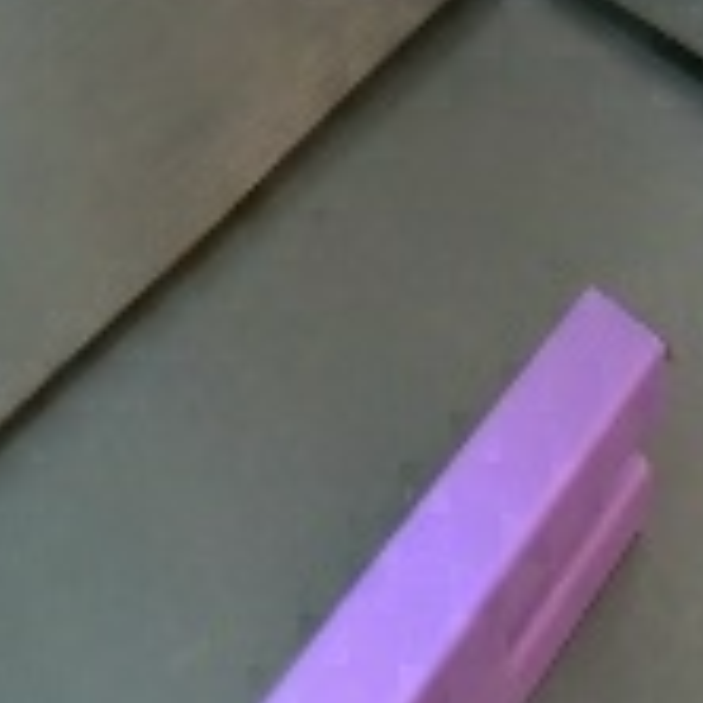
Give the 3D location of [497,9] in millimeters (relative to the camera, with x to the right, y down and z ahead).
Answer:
(50, -88, 335)

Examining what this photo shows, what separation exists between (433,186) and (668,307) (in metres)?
0.076

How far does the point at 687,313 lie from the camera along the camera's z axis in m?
0.262

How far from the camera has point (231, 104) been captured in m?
0.293

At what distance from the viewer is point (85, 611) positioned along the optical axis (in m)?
0.246

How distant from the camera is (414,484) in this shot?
24.9 centimetres

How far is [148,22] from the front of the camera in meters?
0.283

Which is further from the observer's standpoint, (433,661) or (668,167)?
(668,167)

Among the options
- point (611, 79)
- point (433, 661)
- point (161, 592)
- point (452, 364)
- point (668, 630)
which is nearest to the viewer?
point (433, 661)

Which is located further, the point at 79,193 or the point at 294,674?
the point at 79,193

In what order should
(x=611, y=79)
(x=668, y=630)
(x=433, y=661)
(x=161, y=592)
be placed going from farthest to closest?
(x=611, y=79)
(x=161, y=592)
(x=668, y=630)
(x=433, y=661)

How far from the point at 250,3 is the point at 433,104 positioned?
6.2 centimetres

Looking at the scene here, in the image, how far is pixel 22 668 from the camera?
241 mm

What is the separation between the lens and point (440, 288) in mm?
279

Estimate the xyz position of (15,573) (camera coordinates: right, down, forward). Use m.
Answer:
(-0.081, 0.040, 0.254)

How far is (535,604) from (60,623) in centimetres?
11.5

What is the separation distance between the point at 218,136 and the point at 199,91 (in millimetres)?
11

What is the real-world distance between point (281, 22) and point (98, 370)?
0.093m

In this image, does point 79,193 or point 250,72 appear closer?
point 79,193

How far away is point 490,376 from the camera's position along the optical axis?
261mm

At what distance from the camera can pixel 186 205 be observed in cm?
28.8

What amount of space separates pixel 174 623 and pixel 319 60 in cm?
13.6

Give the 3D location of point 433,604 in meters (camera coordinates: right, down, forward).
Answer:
(0.015, 0.033, 0.174)
